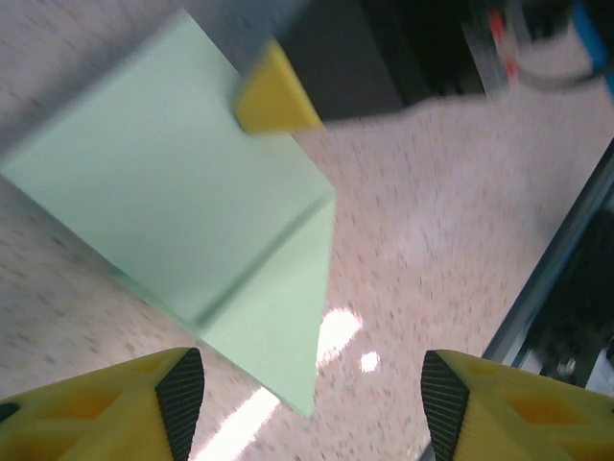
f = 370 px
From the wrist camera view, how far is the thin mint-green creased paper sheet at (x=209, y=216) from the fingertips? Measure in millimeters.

Distance is 94 millimeters.

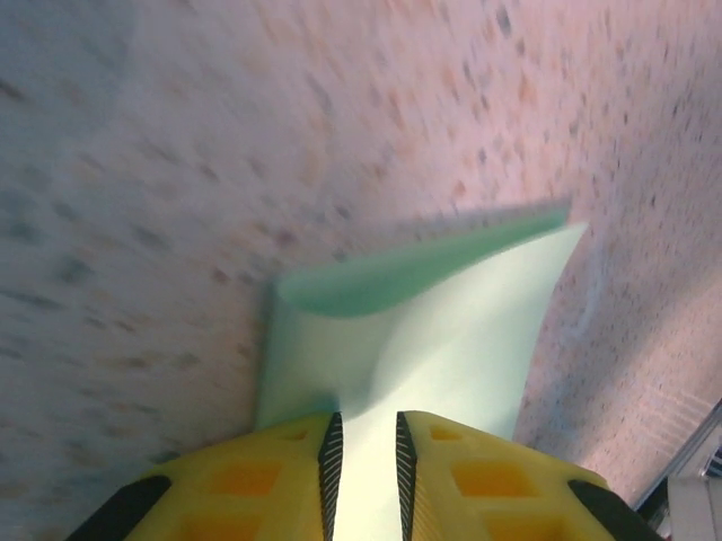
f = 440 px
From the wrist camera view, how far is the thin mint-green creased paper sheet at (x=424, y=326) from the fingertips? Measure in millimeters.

Distance is 26 millimeters.

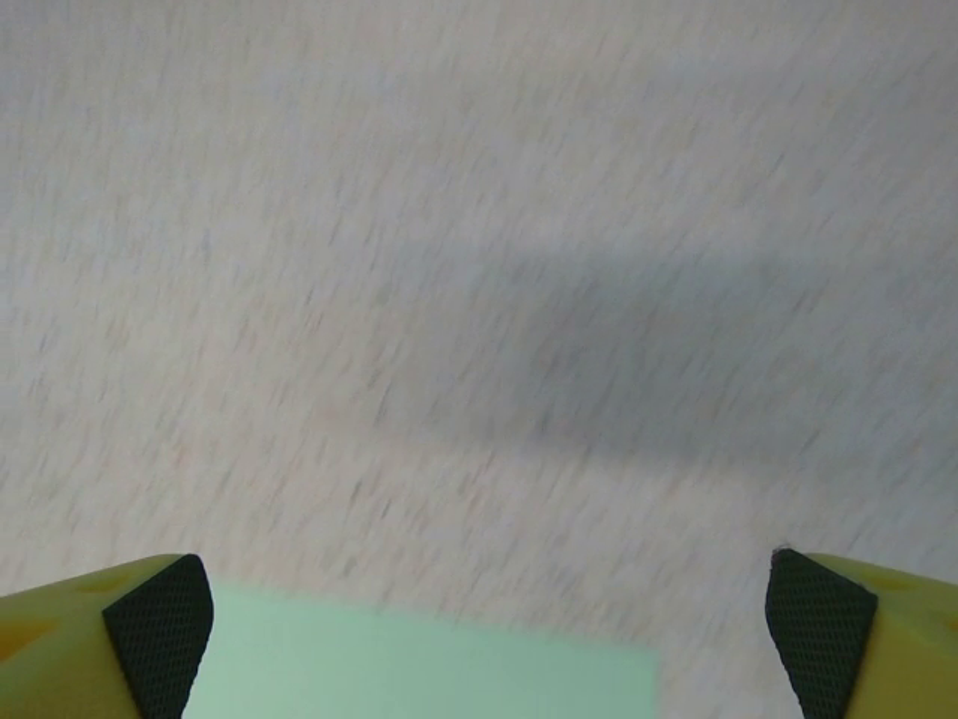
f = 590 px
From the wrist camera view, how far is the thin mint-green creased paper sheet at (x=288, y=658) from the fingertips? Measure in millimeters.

Distance is 183 millimeters.

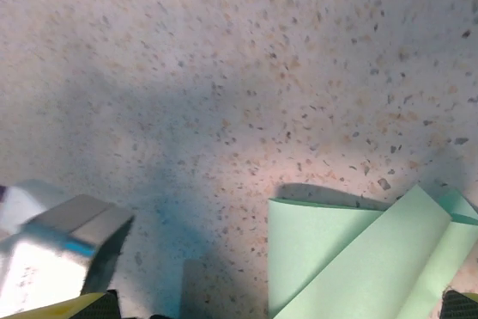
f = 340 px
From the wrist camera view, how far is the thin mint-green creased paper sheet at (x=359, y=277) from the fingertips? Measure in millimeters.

Distance is 36 millimeters.

